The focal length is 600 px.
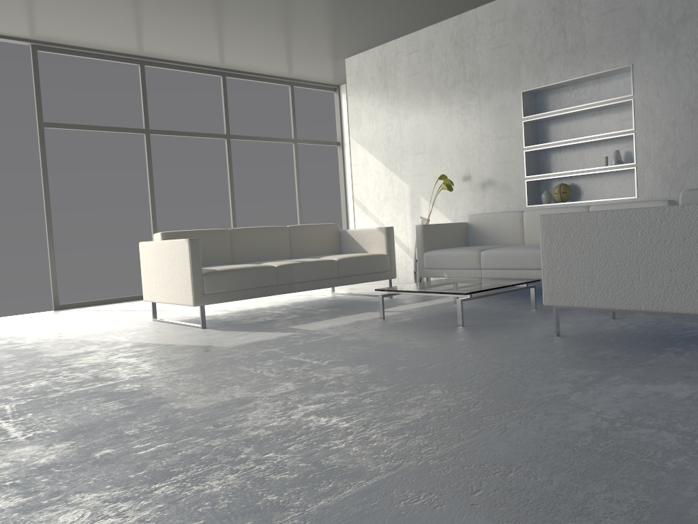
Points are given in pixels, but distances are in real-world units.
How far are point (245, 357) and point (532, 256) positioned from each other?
2286 mm

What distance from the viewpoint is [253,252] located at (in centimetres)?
486

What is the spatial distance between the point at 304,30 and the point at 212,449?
16.1 feet

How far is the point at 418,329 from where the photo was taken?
11.1 ft

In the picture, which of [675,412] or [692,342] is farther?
[692,342]

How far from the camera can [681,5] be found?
418 cm

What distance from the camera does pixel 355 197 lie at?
22.4ft

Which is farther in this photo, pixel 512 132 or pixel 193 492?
pixel 512 132

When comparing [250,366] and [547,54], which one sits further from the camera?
[547,54]

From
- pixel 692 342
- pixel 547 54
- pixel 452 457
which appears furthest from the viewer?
pixel 547 54

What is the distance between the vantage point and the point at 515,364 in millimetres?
2425

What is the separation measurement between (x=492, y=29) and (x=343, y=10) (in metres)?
1.32

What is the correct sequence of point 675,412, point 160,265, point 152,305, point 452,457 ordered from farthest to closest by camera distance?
1. point 152,305
2. point 160,265
3. point 675,412
4. point 452,457

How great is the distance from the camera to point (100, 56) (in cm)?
599

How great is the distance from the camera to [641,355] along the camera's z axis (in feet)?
8.01

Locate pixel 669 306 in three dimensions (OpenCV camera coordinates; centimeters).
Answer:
(131, 18, 247)

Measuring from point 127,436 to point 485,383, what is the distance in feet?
3.97

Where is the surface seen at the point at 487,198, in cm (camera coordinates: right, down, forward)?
(126, -58, 550)

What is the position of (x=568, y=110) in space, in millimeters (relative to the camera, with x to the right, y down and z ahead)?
(1764, -1211, 4850)

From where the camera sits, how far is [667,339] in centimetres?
271

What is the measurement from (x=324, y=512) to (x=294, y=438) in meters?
0.48

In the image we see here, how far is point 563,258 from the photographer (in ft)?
9.21

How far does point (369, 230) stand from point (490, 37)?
2.02 m
